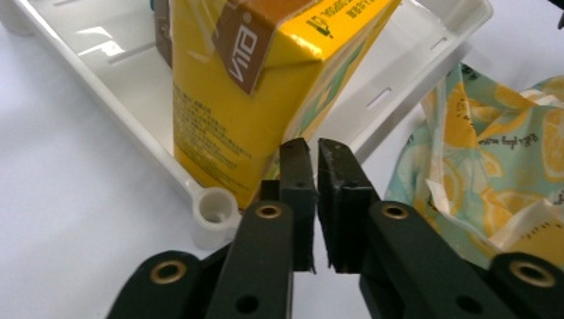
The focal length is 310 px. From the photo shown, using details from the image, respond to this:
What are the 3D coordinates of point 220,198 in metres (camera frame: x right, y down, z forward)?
(-0.024, 0.015, 0.117)

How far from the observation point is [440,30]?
0.966ft

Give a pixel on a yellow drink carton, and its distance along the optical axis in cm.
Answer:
(265, 82), 7.2 cm

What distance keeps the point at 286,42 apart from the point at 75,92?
0.151 m

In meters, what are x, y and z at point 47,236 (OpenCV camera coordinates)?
(-0.100, 0.033, 0.128)

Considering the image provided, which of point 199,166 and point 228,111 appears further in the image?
point 199,166

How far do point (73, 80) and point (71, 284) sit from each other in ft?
0.351

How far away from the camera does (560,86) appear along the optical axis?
0.233 metres

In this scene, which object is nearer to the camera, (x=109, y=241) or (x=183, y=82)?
(x=183, y=82)

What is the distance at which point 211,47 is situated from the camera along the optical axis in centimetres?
7.4

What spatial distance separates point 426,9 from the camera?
30.5 cm

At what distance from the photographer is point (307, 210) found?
0.256ft

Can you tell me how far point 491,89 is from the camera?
0.192 meters

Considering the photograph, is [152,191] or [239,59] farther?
[152,191]

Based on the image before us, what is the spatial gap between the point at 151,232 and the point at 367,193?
0.346 feet

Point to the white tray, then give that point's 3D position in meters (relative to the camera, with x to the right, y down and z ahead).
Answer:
(215,208), at (-0.026, 0.019, 0.119)

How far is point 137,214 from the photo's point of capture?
14.2 centimetres

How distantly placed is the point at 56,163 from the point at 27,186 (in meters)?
0.015

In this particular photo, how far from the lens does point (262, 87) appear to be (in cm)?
7.3
